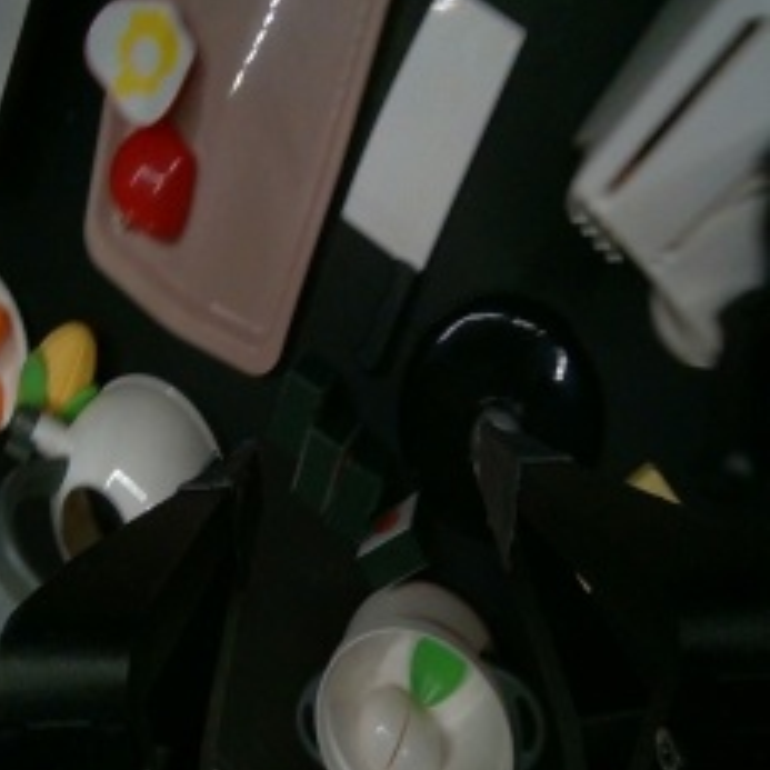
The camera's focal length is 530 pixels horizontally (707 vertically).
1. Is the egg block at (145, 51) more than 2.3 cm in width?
Yes
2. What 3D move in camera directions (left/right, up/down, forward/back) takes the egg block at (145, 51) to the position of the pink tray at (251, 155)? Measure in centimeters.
Right: 5.7 cm, down: 3.7 cm and forward: 2.3 cm
